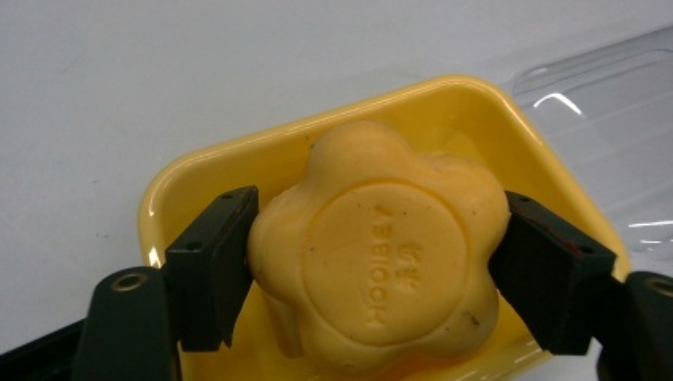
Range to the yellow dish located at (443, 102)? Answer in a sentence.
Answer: Seen from the camera, the yellow dish located at (443, 102) lies at a depth of 0.126 m.
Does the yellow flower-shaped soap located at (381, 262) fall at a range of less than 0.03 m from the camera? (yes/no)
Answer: no
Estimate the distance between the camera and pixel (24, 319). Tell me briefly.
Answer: Pixel (24, 319) has a depth from the camera of 0.117 m.
